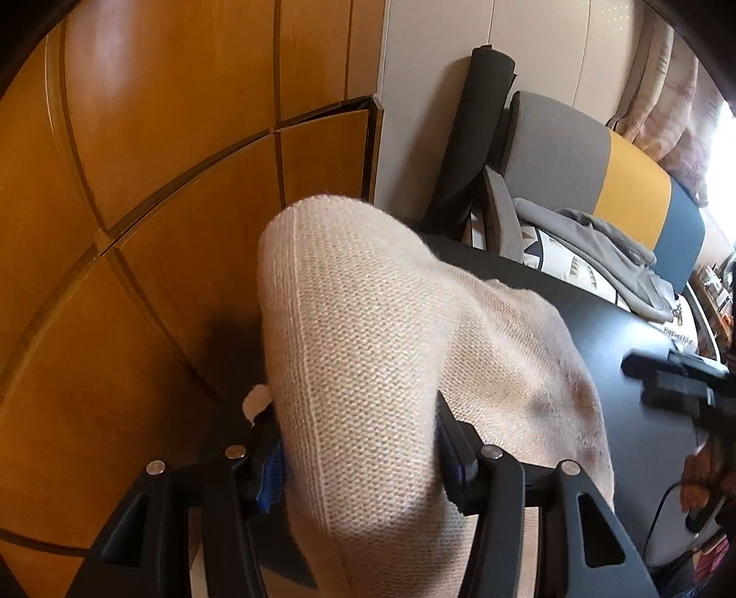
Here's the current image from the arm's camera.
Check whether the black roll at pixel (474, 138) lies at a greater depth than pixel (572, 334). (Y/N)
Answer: Y
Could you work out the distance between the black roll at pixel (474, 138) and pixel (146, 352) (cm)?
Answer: about 112.6 centimetres
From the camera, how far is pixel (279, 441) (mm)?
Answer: about 88 millimetres
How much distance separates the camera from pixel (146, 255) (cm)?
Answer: about 27.2 centimetres
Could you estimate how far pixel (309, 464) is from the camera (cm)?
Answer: about 8.1 centimetres
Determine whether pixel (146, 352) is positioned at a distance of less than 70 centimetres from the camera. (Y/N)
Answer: Y
